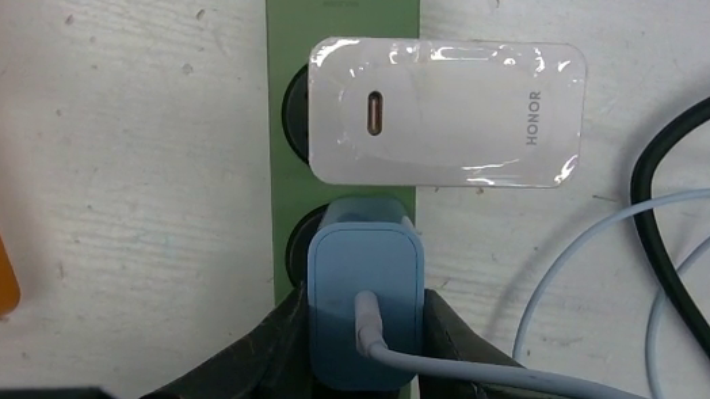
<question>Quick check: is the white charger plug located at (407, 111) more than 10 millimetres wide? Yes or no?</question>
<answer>yes</answer>
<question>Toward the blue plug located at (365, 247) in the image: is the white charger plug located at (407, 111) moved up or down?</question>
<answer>down</answer>
